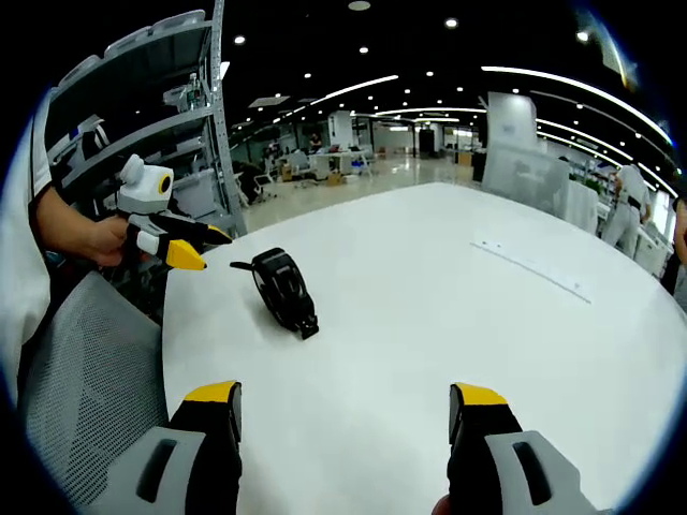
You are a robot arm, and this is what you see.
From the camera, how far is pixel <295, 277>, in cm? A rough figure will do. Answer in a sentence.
In camera coordinates, pixel <295, 277> has a depth of 26 centimeters.

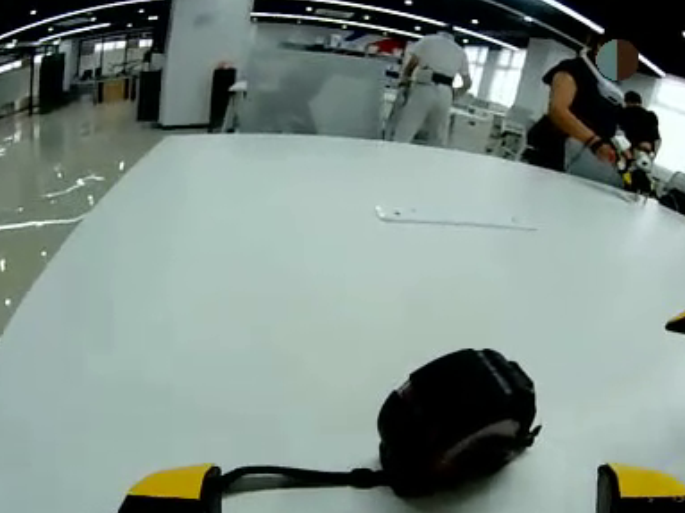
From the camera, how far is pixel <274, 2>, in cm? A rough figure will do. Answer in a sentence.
In camera coordinates, pixel <274, 2> has a depth of 528 centimeters.

